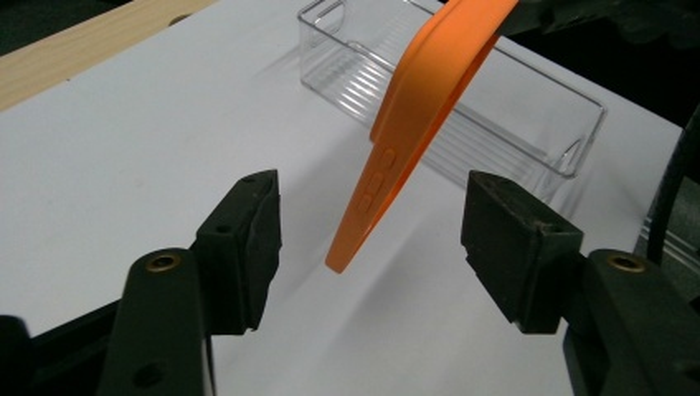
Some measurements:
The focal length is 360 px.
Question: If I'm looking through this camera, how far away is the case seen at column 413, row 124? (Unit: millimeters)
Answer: 96 mm.

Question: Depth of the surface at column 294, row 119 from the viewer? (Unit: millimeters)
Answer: 344 mm.

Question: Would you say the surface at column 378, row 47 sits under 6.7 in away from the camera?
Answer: No.

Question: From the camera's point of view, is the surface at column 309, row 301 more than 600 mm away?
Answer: No.

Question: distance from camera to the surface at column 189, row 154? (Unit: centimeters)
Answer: 31.1 cm.

